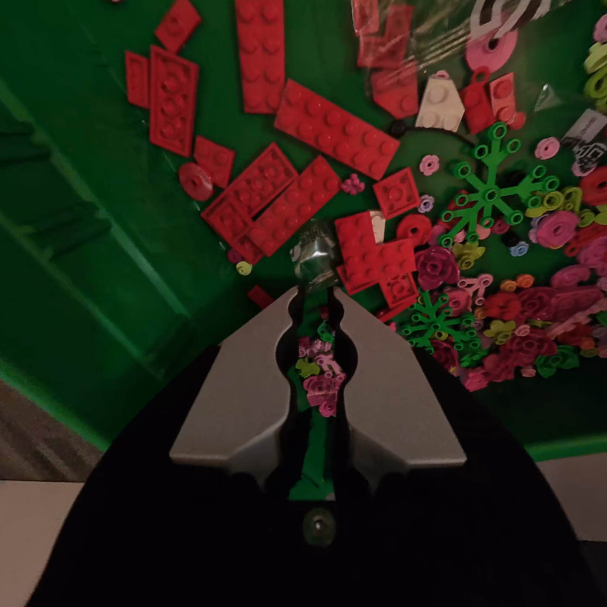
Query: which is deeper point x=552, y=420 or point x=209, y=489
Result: Point x=552, y=420
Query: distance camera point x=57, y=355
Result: 8.2cm
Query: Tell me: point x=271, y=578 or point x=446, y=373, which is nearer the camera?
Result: Point x=271, y=578
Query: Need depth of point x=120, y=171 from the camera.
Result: 11.7cm
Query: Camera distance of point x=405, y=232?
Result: 14.1cm
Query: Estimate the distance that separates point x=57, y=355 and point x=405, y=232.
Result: 13.8cm
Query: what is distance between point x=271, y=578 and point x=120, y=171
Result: 13.2cm
